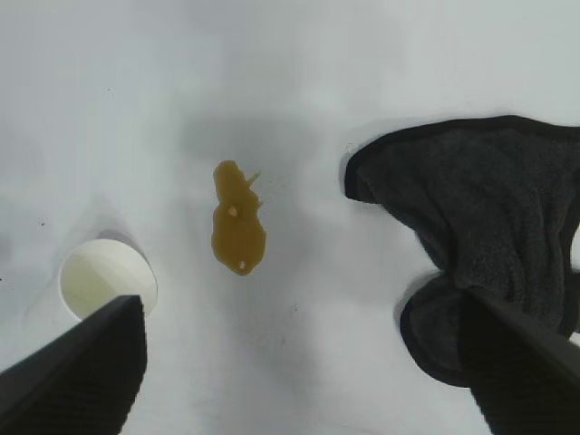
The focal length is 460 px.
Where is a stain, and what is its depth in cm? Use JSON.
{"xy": [238, 239], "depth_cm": 32.0}
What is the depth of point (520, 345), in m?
0.089
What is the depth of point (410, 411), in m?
0.269
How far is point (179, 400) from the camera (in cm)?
32.7
